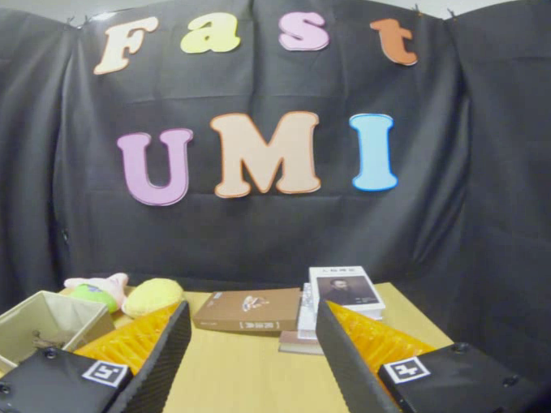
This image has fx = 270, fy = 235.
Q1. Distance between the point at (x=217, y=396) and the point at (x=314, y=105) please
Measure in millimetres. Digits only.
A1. 967

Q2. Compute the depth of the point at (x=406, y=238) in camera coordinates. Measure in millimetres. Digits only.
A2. 887

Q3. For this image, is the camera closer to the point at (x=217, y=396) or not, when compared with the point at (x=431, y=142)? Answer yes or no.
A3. Yes

